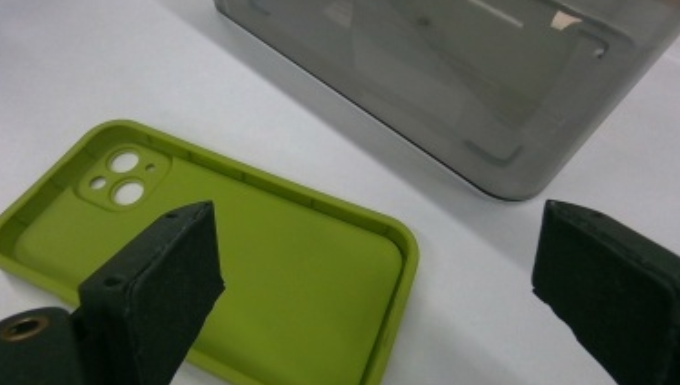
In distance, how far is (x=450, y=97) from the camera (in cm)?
15.4

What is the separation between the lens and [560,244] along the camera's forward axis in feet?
0.283

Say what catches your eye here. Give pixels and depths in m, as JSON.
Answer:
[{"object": "box", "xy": [466, 60], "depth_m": 0.139}, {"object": "case", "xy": [231, 269], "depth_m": 0.153}]

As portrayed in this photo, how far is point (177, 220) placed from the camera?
8.5 centimetres

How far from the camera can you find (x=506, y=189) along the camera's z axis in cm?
16.6

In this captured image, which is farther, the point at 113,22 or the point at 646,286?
the point at 113,22

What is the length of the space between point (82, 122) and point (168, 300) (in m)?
0.162

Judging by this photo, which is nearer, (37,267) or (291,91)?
(37,267)

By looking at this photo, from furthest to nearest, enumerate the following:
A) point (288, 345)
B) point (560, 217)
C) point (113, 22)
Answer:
point (113, 22) > point (288, 345) > point (560, 217)

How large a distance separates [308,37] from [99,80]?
11.5cm

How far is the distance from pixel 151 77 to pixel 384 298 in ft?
0.555

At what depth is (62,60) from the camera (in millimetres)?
218

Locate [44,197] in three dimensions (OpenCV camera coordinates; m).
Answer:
(-0.123, 0.002, 0.164)

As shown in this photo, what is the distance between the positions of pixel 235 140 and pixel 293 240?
0.202 ft

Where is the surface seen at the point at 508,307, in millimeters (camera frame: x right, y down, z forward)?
(64, 44, 148)

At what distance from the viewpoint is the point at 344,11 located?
6.53 inches

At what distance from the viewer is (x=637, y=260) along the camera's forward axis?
0.218 ft

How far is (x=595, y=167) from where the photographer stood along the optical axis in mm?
186
